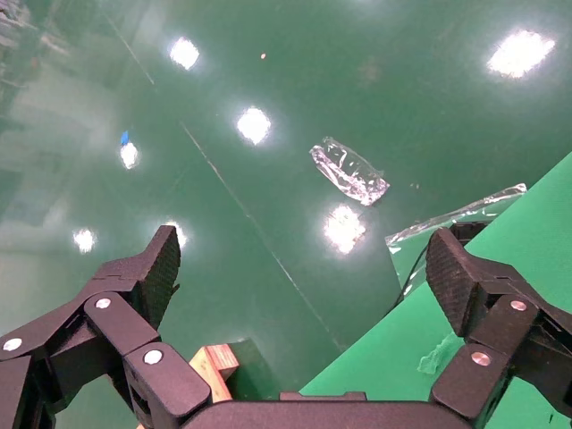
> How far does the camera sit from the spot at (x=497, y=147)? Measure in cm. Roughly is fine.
30 cm
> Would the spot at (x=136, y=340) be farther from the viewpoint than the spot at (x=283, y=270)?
No
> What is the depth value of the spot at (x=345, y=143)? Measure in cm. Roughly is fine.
39 cm
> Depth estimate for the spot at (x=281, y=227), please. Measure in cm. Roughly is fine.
43 cm
